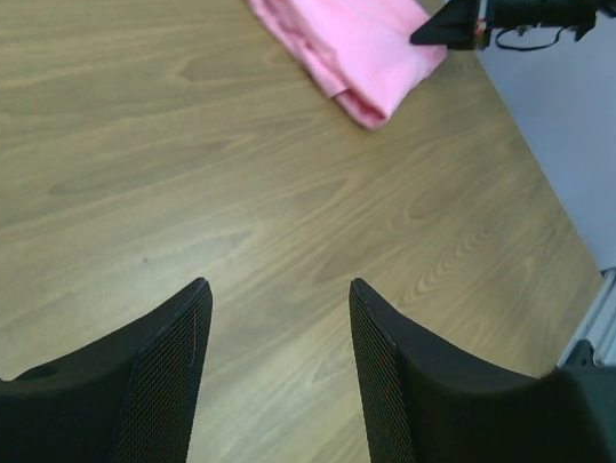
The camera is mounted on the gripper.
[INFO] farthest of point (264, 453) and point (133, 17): Point (133, 17).
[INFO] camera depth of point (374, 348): 11 centimetres.
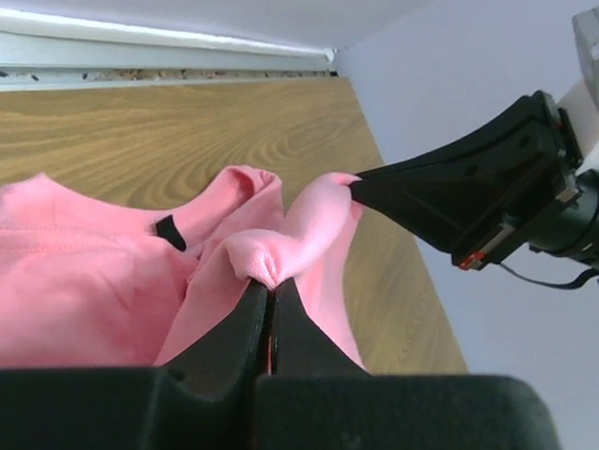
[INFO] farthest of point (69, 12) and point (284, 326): Point (69, 12).
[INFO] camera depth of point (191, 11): 33 centimetres.
